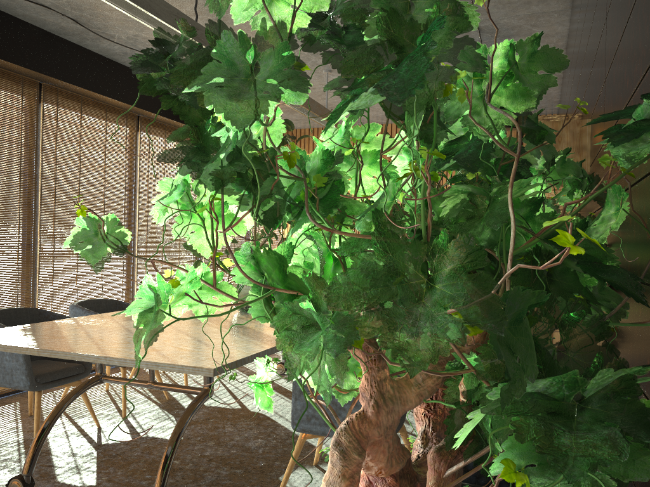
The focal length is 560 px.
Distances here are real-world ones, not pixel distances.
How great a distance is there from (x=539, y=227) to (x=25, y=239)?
5.81 metres

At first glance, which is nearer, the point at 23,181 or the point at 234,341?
the point at 234,341

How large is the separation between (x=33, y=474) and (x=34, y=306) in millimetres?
2439

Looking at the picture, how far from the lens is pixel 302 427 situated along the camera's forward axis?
3.22m

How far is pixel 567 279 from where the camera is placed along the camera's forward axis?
0.59 metres

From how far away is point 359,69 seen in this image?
483mm

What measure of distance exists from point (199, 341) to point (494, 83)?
2865 mm

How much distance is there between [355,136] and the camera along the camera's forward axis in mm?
901

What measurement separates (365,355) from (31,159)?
18.9ft

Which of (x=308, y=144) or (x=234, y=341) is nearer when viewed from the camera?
(x=234, y=341)

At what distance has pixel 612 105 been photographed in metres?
1.75

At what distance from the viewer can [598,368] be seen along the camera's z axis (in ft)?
1.44

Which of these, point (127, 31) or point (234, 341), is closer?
point (234, 341)

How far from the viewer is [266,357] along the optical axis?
4.76 feet

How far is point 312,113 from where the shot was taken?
5.90 m

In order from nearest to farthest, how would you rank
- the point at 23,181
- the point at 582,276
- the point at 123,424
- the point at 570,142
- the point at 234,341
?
1. the point at 582,276
2. the point at 570,142
3. the point at 234,341
4. the point at 123,424
5. the point at 23,181

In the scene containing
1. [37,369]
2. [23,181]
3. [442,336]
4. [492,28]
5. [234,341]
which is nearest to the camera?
[442,336]

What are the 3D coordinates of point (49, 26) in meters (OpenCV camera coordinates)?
(-2.58, -2.03, 5.27)

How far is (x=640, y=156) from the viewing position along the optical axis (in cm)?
58

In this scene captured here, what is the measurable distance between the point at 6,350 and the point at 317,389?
3073mm

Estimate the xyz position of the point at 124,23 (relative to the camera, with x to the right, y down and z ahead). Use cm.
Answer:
(-183, -202, 515)

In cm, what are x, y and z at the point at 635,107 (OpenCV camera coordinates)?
(31, -13, 56)

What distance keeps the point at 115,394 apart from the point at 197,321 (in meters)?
2.02
